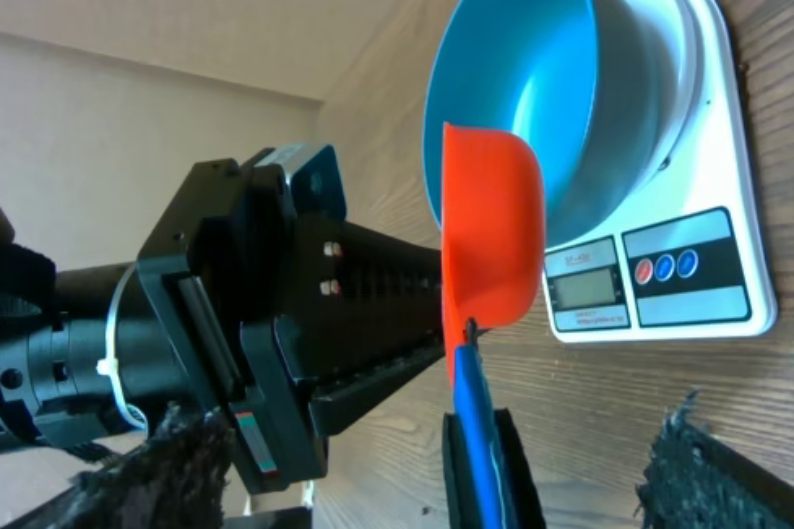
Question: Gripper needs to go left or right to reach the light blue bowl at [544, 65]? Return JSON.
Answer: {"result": "right"}

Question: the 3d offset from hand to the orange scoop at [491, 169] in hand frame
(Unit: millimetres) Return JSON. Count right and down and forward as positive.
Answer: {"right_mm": 12, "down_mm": -33, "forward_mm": 63}

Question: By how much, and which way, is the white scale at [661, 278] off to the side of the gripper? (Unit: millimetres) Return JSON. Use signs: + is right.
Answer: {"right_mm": 116}

